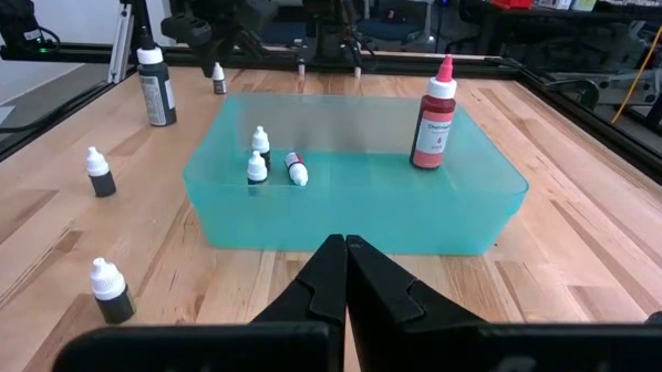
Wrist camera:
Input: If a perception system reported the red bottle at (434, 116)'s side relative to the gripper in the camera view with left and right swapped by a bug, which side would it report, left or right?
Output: left
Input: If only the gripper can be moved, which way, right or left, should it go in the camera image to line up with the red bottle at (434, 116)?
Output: right
